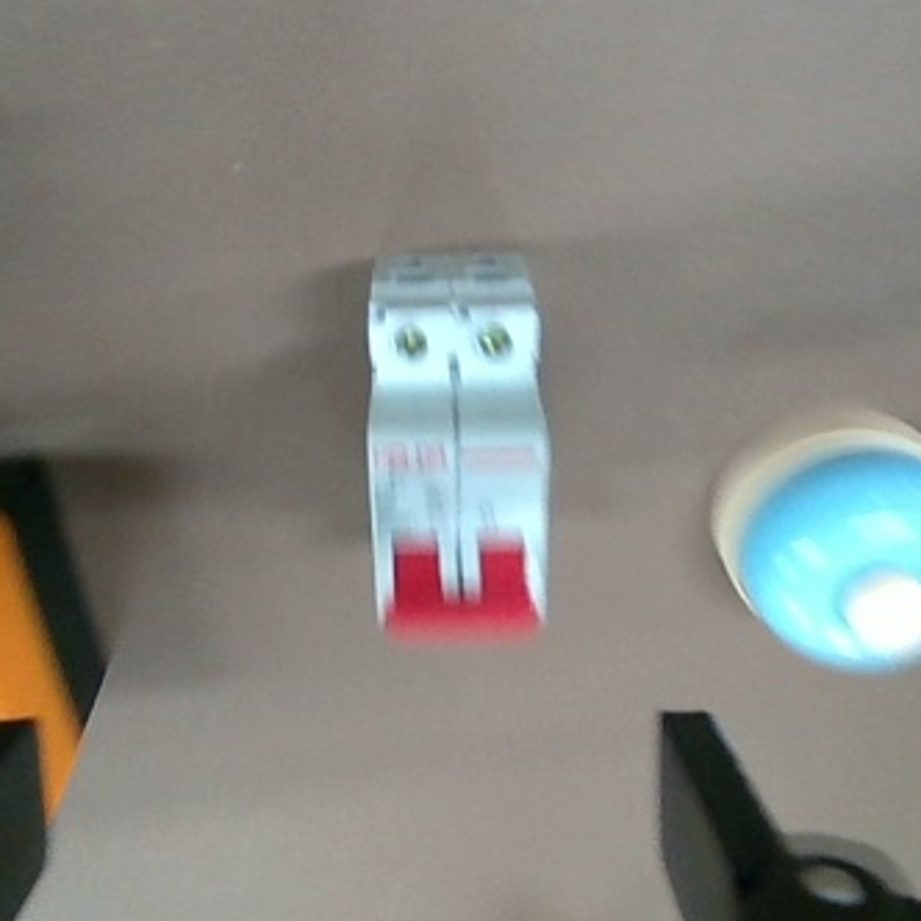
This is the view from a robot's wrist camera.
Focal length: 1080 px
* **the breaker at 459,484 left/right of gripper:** Right.
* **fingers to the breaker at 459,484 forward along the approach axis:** 2.4in.
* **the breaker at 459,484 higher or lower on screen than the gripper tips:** Higher.
